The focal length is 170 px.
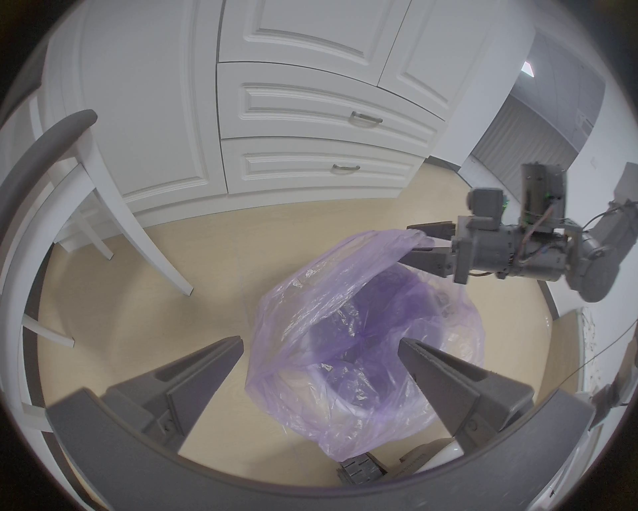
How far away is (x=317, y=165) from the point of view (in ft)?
1.712

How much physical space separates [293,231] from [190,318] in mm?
402

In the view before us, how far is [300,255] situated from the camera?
0.529 meters

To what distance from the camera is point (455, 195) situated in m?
1.204

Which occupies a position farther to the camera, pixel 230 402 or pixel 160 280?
pixel 160 280

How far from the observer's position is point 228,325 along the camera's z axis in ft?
1.228

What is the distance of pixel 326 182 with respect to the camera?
1.973 ft

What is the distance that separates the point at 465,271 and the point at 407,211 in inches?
30.65

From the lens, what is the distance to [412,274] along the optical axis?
26.7 cm

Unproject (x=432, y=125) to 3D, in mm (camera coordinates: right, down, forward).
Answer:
(429, -495, 475)

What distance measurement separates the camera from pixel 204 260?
44.6 centimetres

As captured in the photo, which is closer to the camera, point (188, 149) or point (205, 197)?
point (188, 149)

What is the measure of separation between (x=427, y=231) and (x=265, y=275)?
1.323ft

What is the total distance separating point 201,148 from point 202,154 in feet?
0.056

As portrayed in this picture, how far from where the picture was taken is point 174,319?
34.1cm

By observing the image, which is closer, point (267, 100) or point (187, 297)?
point (267, 100)

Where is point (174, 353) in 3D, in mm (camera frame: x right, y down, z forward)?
(-344, 230, 300)

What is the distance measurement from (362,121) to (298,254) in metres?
0.450

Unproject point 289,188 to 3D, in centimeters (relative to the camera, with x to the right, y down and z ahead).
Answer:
(-10.0, -23.7, 56.6)

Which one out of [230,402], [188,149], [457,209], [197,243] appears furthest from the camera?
[457,209]

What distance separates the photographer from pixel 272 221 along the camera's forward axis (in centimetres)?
57.8

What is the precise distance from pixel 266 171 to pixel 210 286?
371 millimetres

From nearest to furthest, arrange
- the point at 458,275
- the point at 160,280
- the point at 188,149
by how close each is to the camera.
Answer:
the point at 458,275, the point at 188,149, the point at 160,280
